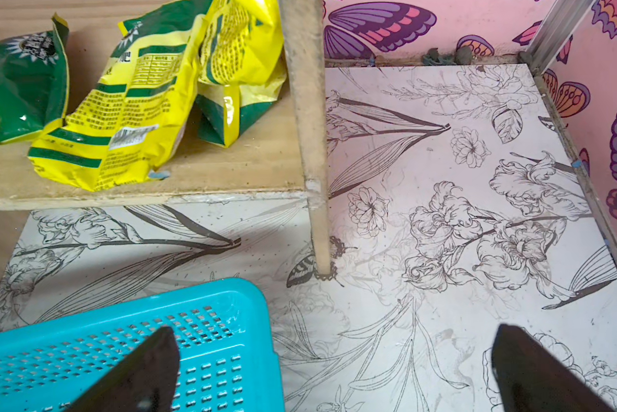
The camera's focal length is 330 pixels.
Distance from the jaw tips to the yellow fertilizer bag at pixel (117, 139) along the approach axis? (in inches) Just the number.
4.5
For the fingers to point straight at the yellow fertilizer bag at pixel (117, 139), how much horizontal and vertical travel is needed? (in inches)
left 5.2 and up 0.5
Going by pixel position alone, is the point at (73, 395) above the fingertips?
no
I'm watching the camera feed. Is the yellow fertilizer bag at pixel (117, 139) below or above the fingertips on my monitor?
above
